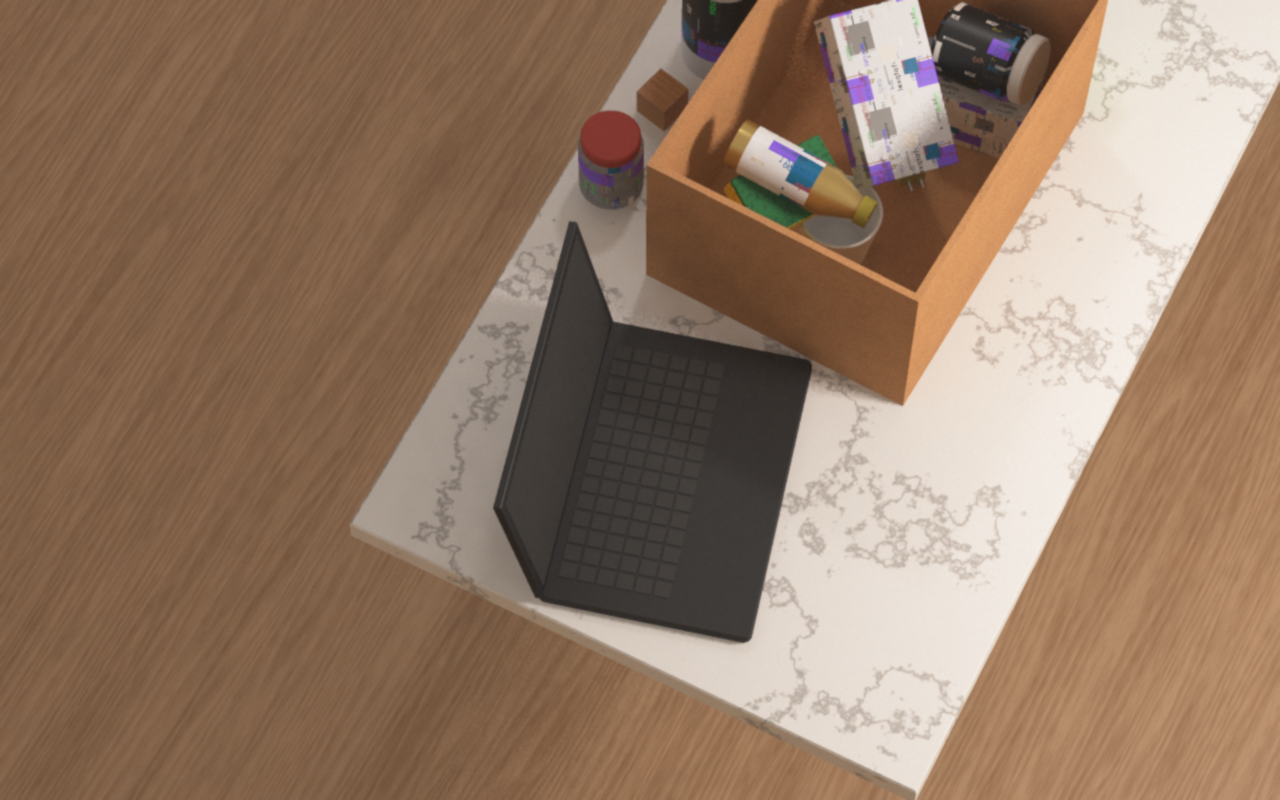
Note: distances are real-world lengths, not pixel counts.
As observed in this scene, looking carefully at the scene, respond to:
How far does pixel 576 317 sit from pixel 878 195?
0.396 meters

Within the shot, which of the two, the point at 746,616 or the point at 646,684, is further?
the point at 646,684

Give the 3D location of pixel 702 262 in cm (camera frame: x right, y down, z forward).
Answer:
(6.3, -13.8, 353.4)

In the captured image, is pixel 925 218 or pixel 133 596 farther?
pixel 133 596

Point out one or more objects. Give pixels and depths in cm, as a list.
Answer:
- bottle [796,175]: 348.4 cm
- jar [990,54]: 355.2 cm

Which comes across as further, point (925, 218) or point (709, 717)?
point (709, 717)

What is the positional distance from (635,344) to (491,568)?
282mm

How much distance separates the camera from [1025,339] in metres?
3.591

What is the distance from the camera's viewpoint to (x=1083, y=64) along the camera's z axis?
356.7 centimetres

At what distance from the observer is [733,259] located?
3493 mm

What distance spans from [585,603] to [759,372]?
308 millimetres

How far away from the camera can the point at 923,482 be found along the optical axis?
3518mm

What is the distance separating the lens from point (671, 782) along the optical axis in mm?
4034

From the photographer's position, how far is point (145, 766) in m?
4.042

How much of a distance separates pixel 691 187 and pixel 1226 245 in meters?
1.154

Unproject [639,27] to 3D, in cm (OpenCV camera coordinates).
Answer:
(-0.1, -47.5, 449.7)

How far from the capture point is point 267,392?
426.0cm

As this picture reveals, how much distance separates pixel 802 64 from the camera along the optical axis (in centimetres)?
373.6
